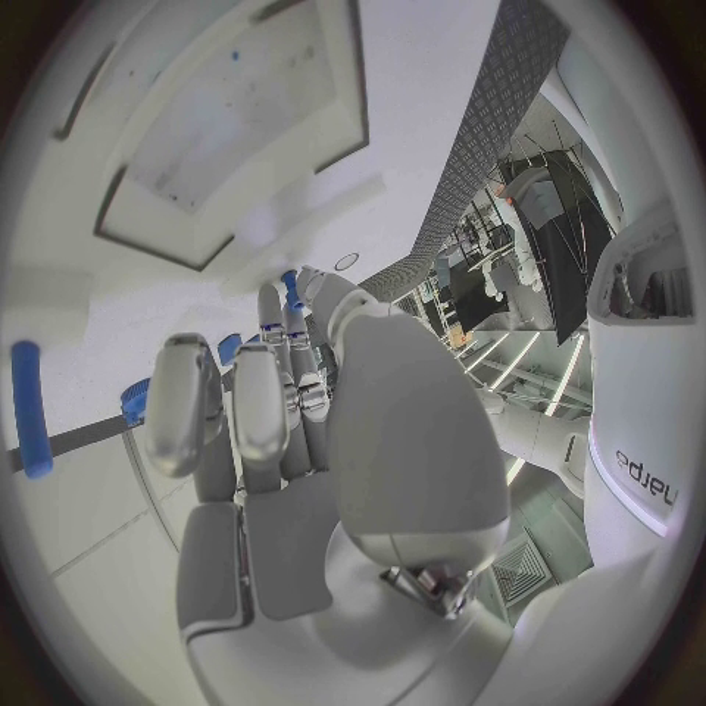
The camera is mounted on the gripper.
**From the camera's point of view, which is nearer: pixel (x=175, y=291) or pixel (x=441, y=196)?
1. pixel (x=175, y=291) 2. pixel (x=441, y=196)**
1.

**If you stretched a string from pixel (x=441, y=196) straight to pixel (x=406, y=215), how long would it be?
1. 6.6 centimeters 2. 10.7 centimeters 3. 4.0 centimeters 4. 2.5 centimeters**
3.

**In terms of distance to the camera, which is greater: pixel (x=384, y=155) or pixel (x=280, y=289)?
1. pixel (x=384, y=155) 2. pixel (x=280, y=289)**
2.

